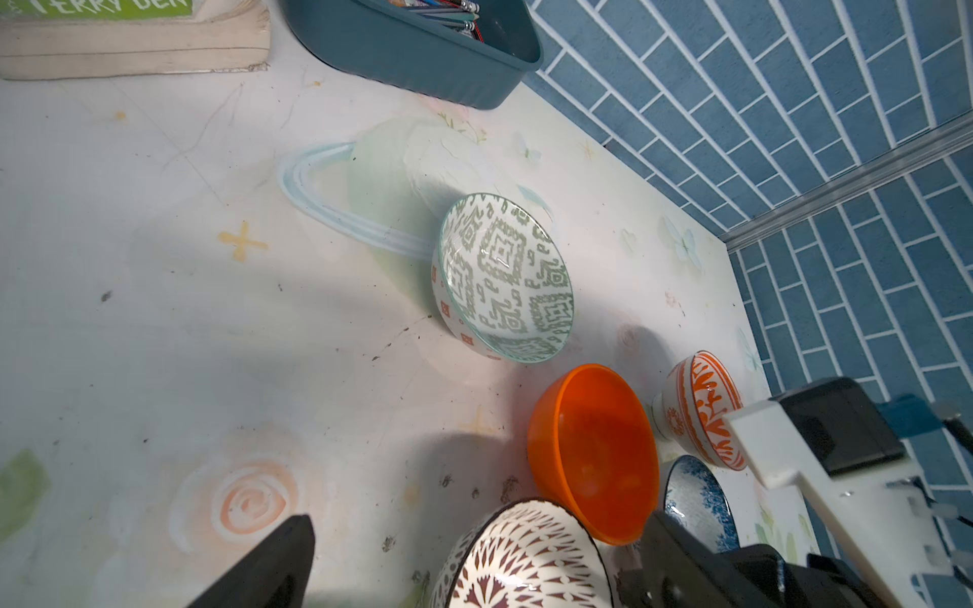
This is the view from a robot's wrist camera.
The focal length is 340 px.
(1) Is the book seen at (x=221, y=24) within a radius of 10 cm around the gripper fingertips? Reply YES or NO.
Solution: NO
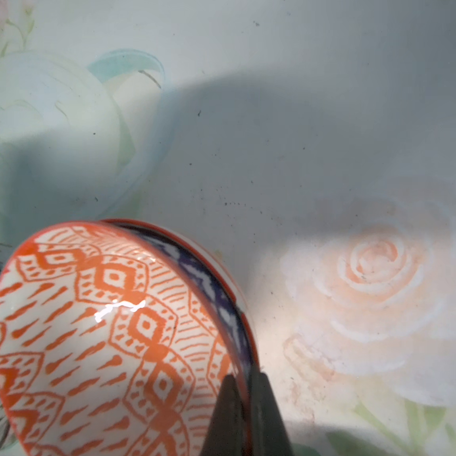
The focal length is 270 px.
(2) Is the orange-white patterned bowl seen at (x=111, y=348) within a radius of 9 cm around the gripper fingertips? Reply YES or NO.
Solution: YES
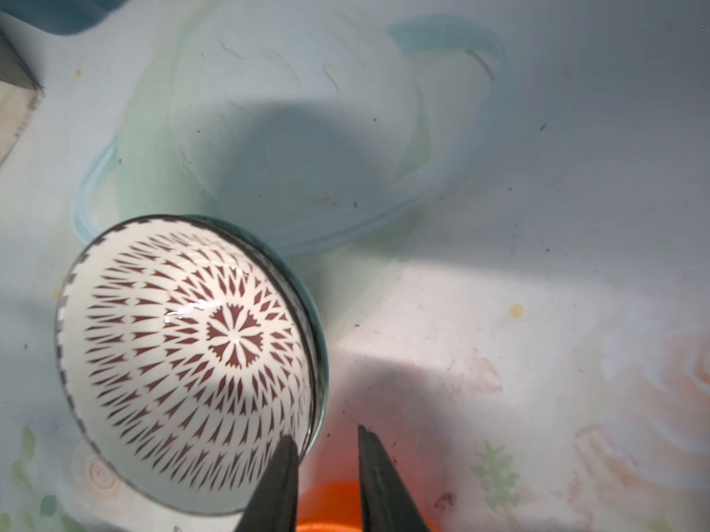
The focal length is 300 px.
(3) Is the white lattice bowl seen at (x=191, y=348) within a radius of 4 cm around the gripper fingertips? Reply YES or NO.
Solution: NO
